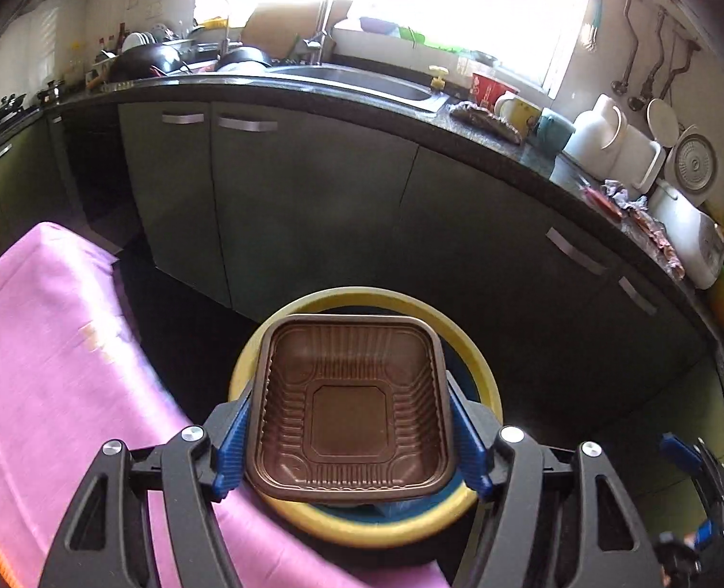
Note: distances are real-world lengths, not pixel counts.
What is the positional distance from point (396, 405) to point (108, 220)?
135.0 centimetres

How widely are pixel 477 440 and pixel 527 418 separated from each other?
3.016 feet

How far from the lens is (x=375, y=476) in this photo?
9.4 cm

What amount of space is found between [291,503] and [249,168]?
1.811 feet

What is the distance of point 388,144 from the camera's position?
40.2cm

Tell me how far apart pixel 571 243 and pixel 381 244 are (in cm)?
34.0

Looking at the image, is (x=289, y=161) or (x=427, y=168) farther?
(x=289, y=161)

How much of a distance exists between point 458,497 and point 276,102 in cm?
56.5

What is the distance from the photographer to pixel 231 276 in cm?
78.6

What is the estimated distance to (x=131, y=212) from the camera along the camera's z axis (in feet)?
2.557

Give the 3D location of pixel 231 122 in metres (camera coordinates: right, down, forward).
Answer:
(-0.232, -0.313, 0.428)

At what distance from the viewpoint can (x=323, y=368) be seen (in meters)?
0.119

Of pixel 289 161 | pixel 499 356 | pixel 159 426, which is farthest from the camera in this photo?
pixel 499 356

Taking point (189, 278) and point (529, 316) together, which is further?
point (189, 278)

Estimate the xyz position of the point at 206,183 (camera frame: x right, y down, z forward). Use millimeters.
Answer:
(-351, -256, 570)

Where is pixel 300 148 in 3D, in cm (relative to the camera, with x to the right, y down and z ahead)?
(-10.2, -24.9, 45.0)

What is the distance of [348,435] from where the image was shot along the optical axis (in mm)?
107

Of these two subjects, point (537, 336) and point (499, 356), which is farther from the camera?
point (499, 356)

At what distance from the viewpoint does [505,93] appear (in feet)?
1.739

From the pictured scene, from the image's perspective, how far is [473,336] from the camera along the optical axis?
610mm

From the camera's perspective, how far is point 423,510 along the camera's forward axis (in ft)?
0.571

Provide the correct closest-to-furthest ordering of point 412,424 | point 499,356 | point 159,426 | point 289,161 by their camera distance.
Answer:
point 412,424
point 159,426
point 289,161
point 499,356

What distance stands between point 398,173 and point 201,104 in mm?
417
